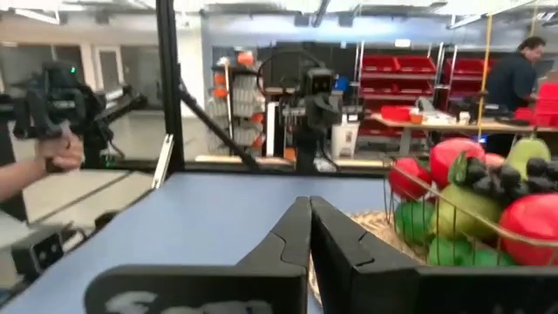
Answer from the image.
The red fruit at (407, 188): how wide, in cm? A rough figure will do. Around 5 cm across.
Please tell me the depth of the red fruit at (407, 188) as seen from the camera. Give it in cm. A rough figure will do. 42 cm or so.
